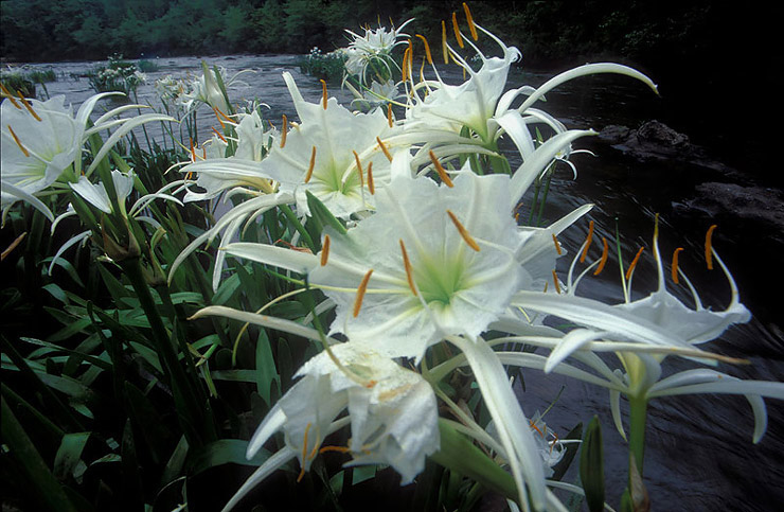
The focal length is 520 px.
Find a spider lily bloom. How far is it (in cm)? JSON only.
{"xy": [491, 103], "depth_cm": 28.3}
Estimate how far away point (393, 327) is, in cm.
20.9
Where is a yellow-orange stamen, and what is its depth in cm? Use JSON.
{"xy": [304, 453], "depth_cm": 18.9}
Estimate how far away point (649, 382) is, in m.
0.21
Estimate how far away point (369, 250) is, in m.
0.22
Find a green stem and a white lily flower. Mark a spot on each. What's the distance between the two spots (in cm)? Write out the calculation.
Green stem: at (171, 362), depth ~ 33.4 cm
White lily flower: at (424, 264), depth ~ 22.4 cm
Gap in the image plane ~ 16.7 cm
Depth gap = 33.4 - 22.4 = 11.0 cm
Straight-line distance = sqrt(gap in the image plane**2 + depth gap**2) = sqrt(16.7**2 + 11.0**2) = 20.0 cm
